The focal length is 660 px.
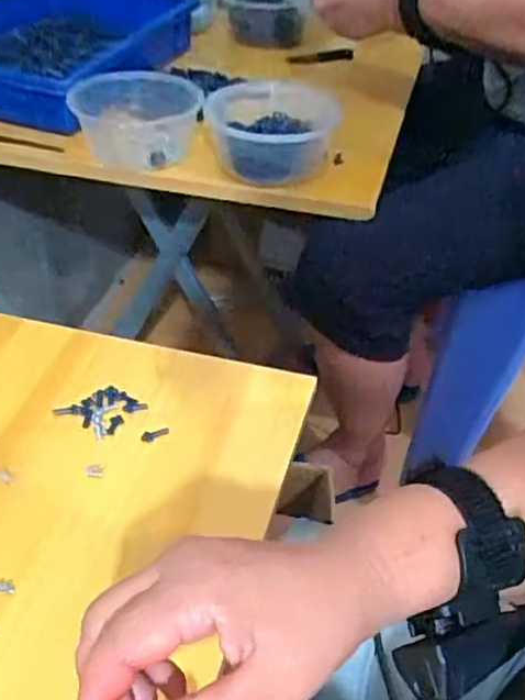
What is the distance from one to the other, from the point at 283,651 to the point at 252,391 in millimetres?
300

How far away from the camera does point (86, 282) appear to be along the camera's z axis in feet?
4.091

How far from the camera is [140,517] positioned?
0.405 metres

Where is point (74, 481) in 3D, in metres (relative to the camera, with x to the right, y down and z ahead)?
(-0.124, 0.091, 0.423)

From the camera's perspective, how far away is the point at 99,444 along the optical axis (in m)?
0.453

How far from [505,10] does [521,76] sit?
6.3cm

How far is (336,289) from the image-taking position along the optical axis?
879mm

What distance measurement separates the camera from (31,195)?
1.064 meters

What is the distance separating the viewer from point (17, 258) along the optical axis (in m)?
1.146

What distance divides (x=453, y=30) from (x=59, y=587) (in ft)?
1.831

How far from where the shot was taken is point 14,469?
0.424 m

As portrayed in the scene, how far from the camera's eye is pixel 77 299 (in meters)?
1.264

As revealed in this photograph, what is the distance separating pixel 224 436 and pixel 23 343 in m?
0.177

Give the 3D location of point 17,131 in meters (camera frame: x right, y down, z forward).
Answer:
(-0.257, -0.204, 0.782)

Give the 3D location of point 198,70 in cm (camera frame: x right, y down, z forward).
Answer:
(-8.0, -30.4, 93.1)

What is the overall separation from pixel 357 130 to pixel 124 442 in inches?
23.11

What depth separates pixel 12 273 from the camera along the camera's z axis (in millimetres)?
1161
